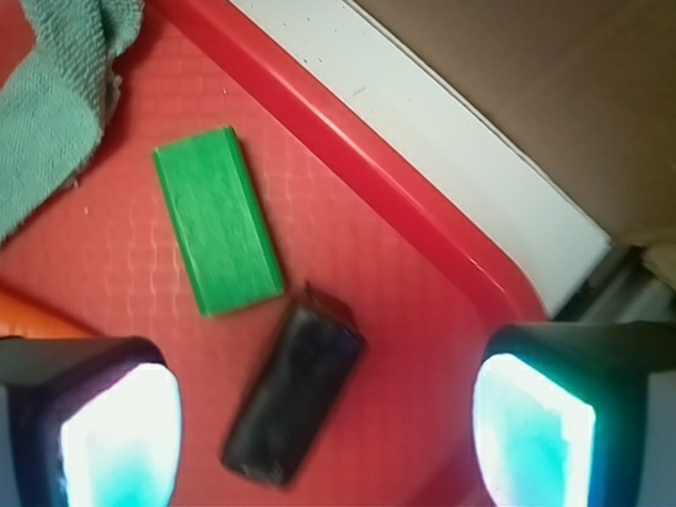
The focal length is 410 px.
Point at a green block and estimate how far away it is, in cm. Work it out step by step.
Location: (232, 270)
Edge pixels: (190, 139), (245, 305)
Span in the image = sqrt((245 - 190)^2 + (305 - 139)^2) = 175 px
Actual span ≈ 5.9 cm
Distance = focal length * actual span / span in the image = 410 * 5.9 / 175 = 13.8 cm
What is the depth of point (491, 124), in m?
0.162
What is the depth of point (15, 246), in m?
0.147
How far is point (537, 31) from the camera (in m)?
0.114
